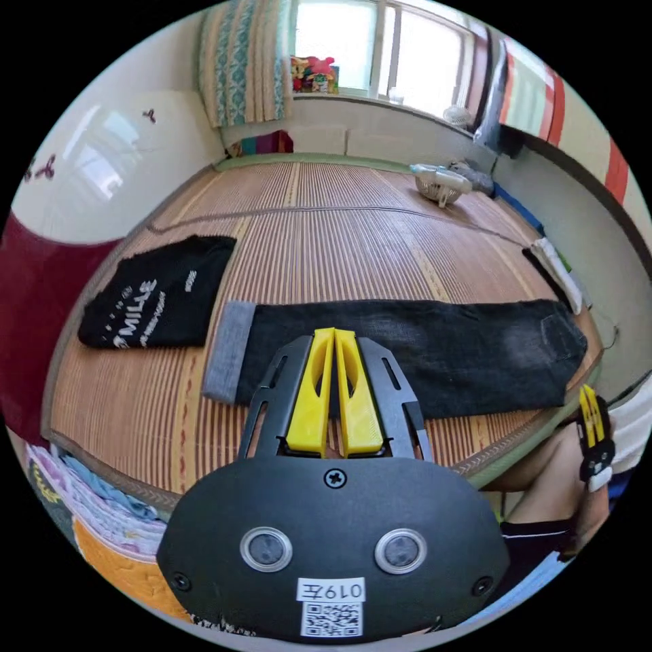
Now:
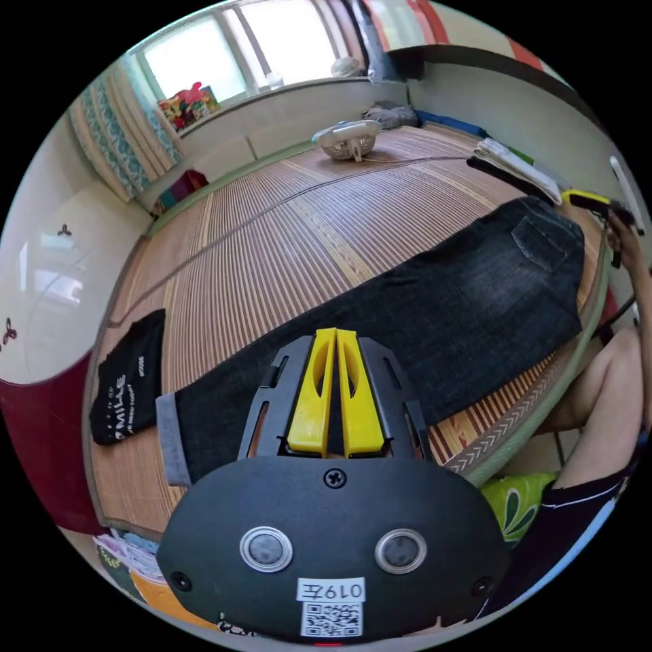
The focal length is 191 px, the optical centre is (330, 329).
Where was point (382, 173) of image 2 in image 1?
[457, 227]
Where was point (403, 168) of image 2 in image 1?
[474, 232]
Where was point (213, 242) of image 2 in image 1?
[303, 207]
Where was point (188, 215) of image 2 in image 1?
[269, 170]
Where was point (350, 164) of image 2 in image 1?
[433, 206]
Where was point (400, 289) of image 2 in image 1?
[468, 323]
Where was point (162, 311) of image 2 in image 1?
[233, 240]
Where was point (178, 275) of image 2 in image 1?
[257, 217]
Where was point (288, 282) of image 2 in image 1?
[388, 278]
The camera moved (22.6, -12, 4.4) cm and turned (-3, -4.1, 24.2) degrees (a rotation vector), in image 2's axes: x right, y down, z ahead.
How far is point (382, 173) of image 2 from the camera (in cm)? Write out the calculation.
Same point in image 1: (457, 227)
Lens distortion: too large to triangulate
Depth by eye ≈ 68.1 cm
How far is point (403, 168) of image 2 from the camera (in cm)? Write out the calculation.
Same point in image 1: (474, 232)
Lens distortion: too large to triangulate
Depth by eye ≈ 68.4 cm
